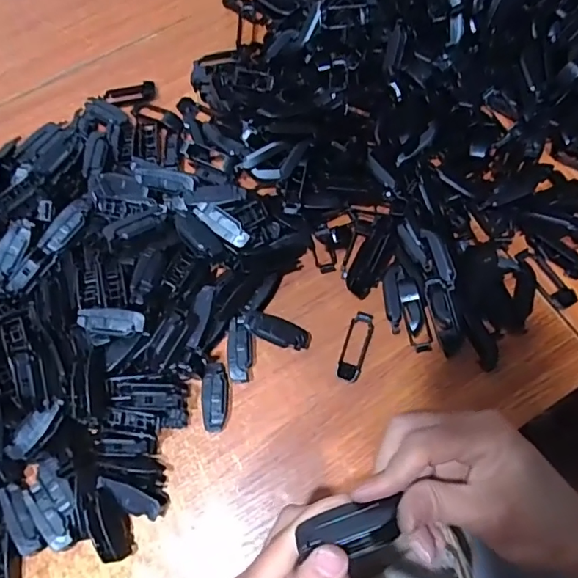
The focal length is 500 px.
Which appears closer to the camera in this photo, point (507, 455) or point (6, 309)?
point (507, 455)

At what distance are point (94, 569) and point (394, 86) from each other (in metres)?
0.431

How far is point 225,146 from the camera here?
1.473 ft

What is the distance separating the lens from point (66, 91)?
50.2 centimetres

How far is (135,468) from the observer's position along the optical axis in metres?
0.349

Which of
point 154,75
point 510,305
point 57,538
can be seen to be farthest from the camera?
point 154,75

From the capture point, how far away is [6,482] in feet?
1.137

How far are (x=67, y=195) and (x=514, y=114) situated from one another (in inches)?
15.21

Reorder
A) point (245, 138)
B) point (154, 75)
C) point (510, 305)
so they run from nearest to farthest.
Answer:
point (510, 305) < point (245, 138) < point (154, 75)

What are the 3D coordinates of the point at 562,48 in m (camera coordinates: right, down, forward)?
(0.228, -0.201, 0.414)

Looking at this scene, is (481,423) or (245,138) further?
(245,138)

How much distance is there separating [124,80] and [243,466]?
15.54 inches

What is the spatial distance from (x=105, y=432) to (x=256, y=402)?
0.108 meters

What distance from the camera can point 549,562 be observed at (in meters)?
0.227

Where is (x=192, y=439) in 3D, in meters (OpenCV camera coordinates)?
(-0.072, 0.111, 0.368)

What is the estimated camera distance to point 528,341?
0.378 meters

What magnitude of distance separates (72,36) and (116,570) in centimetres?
51.1

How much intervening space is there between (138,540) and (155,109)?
368mm

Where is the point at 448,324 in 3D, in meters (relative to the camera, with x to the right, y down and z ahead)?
(0.120, 0.027, 0.373)

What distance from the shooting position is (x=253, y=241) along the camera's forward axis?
397mm

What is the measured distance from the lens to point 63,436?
35.2cm

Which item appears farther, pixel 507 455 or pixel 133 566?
pixel 133 566

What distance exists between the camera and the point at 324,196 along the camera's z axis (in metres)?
0.418
